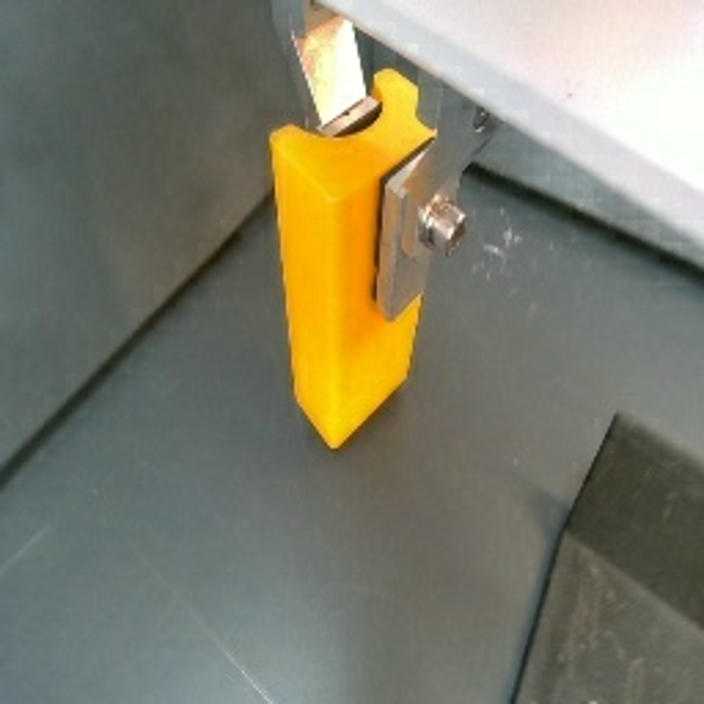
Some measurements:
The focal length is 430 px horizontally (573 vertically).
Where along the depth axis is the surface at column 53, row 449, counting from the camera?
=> 19.9 cm
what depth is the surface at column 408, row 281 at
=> 14.6 cm
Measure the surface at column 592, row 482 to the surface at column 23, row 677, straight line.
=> 21.9 cm
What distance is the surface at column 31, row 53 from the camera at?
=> 19.7 cm
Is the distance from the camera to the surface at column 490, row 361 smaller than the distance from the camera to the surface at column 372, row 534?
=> No
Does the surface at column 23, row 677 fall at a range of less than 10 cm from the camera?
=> No
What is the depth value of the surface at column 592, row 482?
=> 16.4 cm
